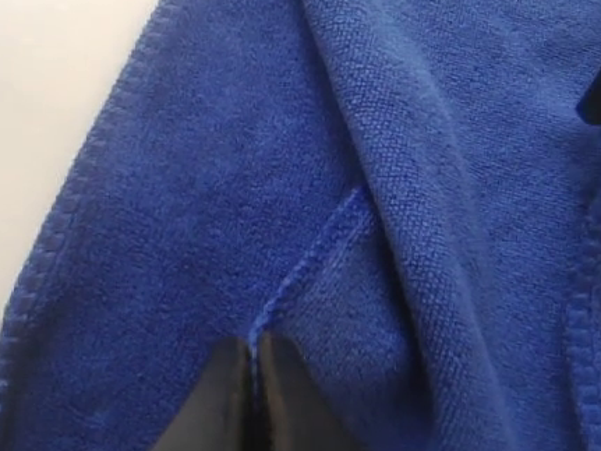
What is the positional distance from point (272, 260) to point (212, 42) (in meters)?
0.060

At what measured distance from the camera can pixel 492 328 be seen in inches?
6.74

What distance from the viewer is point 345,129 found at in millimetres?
179

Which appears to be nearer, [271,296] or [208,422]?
[208,422]

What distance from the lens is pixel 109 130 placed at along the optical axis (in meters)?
0.160

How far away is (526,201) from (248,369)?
10.9 cm

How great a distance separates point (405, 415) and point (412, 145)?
6.3 cm

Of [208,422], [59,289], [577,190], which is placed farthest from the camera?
[577,190]

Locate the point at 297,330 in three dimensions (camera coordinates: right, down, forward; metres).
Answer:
(-0.001, 0.024, 0.156)

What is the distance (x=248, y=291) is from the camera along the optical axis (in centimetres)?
16.0

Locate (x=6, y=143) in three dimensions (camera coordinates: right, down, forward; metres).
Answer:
(-0.077, -0.022, 0.175)

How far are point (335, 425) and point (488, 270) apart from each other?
0.097 metres

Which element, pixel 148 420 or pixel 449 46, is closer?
pixel 148 420

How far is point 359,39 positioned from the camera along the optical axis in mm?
178

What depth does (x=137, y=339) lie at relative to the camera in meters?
0.151

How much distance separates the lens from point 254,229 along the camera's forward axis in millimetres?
165

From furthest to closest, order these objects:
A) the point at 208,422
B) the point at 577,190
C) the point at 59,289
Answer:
the point at 577,190
the point at 59,289
the point at 208,422

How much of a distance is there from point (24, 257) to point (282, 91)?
78 mm

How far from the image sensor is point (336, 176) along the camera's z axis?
0.574 feet

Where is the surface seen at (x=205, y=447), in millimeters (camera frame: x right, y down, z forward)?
(-11, 26, 81)

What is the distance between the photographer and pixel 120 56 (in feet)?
0.615

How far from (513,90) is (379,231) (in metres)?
0.061

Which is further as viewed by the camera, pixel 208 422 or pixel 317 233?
pixel 317 233
